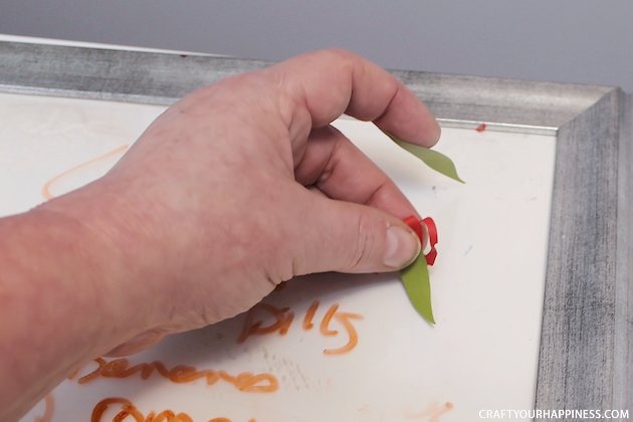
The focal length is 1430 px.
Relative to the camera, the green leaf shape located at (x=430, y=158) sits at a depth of 511 mm.
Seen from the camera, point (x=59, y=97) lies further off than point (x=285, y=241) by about 114 mm.
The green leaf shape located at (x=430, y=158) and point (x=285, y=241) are 88 mm apart.
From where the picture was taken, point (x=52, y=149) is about 534 mm away.
